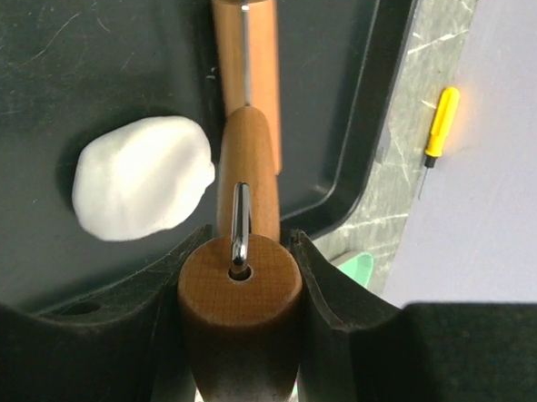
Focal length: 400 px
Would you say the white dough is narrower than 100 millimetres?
Yes.
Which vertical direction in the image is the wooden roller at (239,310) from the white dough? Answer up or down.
Down.
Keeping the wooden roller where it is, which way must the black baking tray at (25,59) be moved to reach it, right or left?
Right.
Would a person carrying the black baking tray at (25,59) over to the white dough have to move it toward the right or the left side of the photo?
Right.
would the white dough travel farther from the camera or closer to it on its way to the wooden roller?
Closer.
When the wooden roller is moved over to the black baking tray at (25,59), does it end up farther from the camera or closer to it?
Farther.
